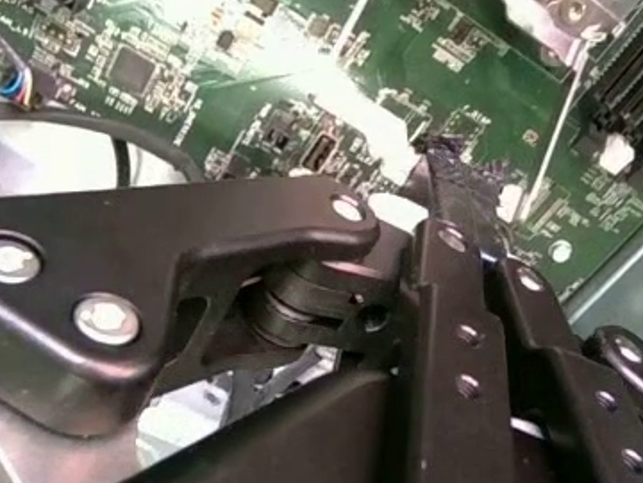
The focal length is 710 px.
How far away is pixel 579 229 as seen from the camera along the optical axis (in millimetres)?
230

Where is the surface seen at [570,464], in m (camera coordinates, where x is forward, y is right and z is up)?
(0.083, 0.030, -0.027)

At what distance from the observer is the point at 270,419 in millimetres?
76

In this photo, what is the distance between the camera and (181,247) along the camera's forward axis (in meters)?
0.089

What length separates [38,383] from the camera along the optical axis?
0.229 ft

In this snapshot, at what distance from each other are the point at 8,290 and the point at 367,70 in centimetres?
15.4

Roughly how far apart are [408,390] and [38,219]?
0.046 metres

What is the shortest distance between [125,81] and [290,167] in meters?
0.055

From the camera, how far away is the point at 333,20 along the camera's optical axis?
0.201 meters

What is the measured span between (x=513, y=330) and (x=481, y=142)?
0.384 ft

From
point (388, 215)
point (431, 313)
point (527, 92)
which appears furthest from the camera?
point (527, 92)

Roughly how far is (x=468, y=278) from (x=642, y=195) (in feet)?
0.457

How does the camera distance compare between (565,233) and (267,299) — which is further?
(565,233)

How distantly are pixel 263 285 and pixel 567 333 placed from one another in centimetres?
5.0

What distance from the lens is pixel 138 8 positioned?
0.673ft

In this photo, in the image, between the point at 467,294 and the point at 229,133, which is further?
the point at 229,133

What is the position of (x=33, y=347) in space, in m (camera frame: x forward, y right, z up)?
(0.068, -0.027, -0.010)

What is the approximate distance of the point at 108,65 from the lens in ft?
0.706

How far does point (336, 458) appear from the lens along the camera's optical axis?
0.074 metres

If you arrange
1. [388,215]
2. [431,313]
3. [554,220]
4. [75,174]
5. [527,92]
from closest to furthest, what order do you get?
[431,313] → [388,215] → [527,92] → [554,220] → [75,174]

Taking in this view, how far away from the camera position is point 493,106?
210 mm

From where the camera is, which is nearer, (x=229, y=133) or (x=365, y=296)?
(x=365, y=296)

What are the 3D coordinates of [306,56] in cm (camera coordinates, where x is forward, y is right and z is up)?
(20.8, -0.4, 5.4)
